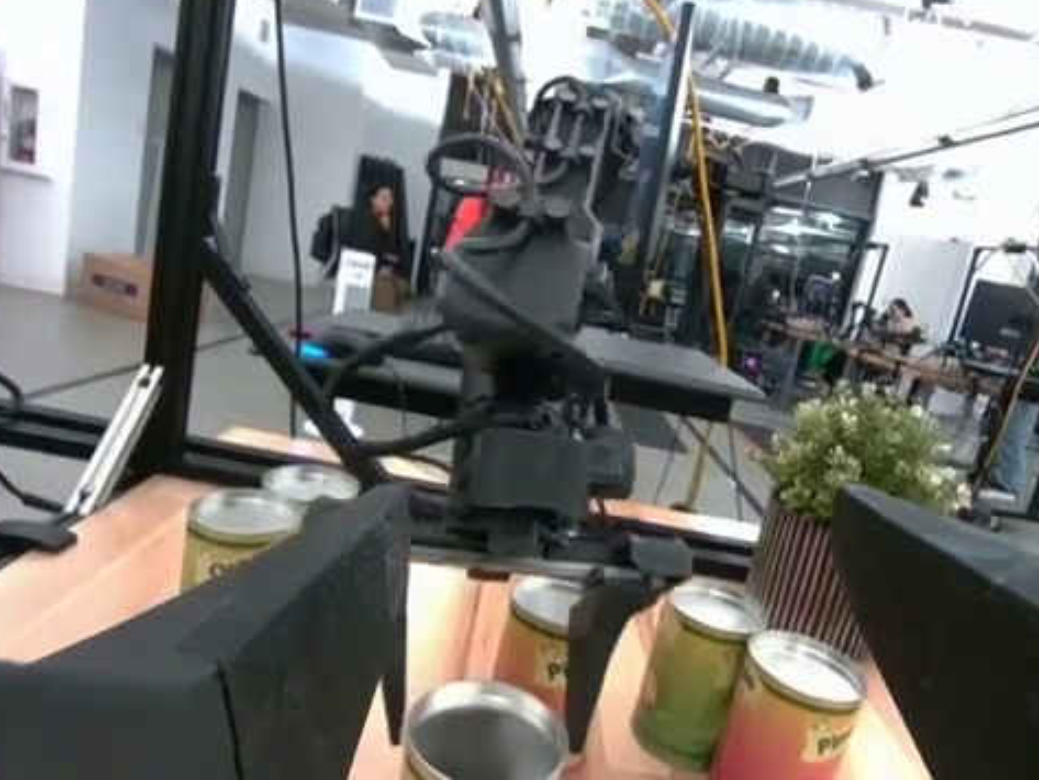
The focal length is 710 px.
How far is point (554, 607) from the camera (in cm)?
40.8
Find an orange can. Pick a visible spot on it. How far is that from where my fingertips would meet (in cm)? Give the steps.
Where the fingertips would meet: at (633, 509), depth ~ 10.9 cm
Orange can: at (800, 688), depth ~ 37.7 cm
Ahead = object depth - fingertip depth = 37.7 - 10.9 = 26.8 cm
Right of the fingertips ~ 11.6 cm
Down from the fingertips ~ 14.2 cm
Straight-line distance = sqrt(ahead**2 + right**2 + down**2) = sqrt(26.8**2 + 11.6**2 + 14.2**2) = 32.5 cm
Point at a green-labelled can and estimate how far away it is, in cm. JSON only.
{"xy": [712, 616], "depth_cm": 43.9}
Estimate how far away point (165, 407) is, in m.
0.69
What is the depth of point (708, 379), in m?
1.13
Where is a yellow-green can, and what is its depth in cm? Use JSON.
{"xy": [244, 519], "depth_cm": 43.0}
